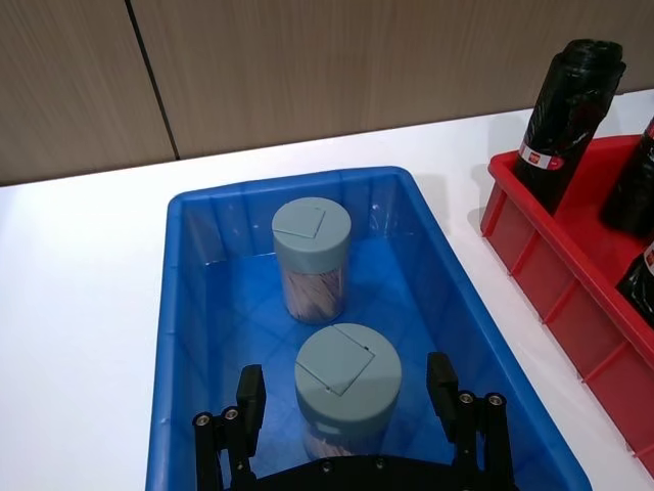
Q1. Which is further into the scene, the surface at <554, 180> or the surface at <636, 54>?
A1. surface at <636, 54>

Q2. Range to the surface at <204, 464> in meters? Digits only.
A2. 0.139

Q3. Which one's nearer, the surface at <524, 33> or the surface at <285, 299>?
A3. surface at <285, 299>

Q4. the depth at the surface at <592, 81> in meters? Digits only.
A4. 0.238

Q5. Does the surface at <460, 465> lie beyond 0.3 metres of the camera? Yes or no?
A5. no

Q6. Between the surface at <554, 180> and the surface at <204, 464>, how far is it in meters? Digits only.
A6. 0.280

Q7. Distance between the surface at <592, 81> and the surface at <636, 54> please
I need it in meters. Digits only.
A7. 0.397

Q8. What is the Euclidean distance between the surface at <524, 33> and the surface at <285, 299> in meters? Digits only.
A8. 0.409

